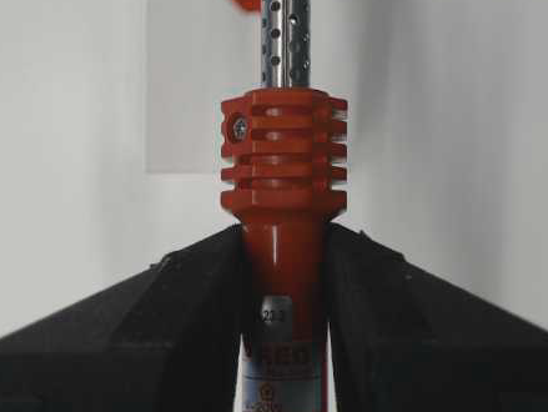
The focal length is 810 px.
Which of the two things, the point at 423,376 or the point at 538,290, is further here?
the point at 538,290

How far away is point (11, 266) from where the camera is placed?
23.8cm

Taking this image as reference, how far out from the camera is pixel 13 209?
0.233 m

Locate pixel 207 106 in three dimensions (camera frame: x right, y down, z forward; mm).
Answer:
(-18, -27, 222)

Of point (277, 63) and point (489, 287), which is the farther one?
point (489, 287)

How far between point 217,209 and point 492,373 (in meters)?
0.170

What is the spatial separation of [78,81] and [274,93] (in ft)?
0.313

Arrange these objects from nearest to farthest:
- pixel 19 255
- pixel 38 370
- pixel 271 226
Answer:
pixel 38 370 < pixel 271 226 < pixel 19 255

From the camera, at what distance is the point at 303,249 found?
14.9 centimetres

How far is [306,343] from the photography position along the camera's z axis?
148mm

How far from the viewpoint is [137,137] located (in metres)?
0.233

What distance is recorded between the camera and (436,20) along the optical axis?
237 mm

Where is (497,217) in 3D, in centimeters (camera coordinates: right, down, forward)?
(7.1, 0.4, 25.8)

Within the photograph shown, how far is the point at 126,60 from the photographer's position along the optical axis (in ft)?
0.741

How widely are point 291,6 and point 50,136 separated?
10.1cm

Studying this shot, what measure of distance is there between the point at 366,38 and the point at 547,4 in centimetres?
5.7

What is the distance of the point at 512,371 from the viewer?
7.8 cm

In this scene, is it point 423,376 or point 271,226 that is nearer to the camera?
point 423,376

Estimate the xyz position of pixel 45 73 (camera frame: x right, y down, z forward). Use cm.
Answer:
(-6.3, -3.6, 22.4)

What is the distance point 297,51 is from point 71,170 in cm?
10.1

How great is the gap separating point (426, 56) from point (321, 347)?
0.119 meters

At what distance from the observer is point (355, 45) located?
0.759 ft

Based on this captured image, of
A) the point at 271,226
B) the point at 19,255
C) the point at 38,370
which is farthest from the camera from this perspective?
the point at 19,255
